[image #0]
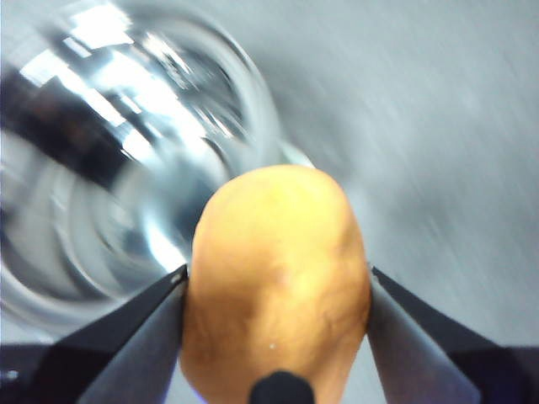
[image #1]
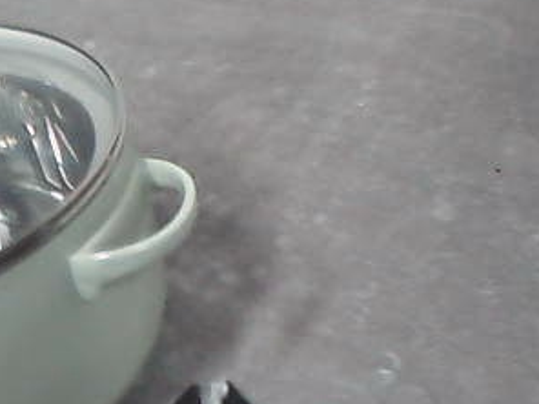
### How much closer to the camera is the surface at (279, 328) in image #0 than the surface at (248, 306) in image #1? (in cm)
37.0 centimetres.

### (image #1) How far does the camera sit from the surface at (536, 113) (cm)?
Approximately 59.2 centimetres.

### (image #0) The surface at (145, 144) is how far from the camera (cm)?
Approximately 33.7 centimetres.

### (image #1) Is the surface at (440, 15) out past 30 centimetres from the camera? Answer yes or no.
Yes.

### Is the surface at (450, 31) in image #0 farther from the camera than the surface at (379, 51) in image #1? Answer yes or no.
No.

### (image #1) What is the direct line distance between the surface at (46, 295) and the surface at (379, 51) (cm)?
Approximately 43.5 centimetres.

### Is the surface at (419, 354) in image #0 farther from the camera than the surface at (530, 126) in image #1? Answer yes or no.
No.

